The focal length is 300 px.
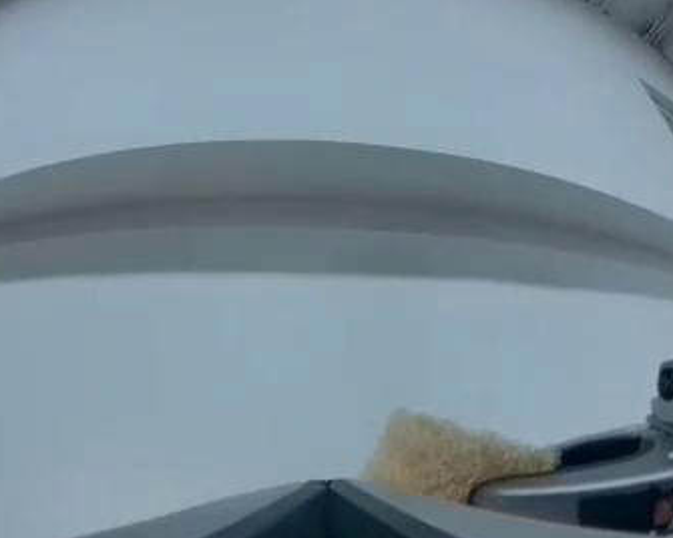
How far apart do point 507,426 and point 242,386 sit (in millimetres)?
489

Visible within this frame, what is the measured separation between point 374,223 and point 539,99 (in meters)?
0.461

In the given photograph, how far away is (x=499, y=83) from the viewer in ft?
1.840

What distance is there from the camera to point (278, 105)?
0.463 metres

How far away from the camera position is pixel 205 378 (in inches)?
17.89

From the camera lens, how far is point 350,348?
0.499 m

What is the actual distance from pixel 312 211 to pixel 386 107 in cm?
22.4

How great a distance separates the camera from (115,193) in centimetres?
51.2

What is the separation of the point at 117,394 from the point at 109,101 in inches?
20.99

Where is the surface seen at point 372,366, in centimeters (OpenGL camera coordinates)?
(6.3, -16.3, -49.2)

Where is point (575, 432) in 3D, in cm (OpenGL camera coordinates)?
(50.3, -31.4, -48.1)

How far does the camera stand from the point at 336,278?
53.8 centimetres

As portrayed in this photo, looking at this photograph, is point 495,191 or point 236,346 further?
point 495,191

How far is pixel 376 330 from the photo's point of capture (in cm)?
51.4

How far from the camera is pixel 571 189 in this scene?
1.793ft

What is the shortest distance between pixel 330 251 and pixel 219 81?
0.360 m

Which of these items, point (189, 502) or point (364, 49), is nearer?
point (189, 502)

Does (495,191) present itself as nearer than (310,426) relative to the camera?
No

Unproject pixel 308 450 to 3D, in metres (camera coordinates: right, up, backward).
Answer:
(-0.043, -0.294, -0.433)

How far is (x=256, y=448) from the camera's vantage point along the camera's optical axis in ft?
1.395

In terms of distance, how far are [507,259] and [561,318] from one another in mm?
174
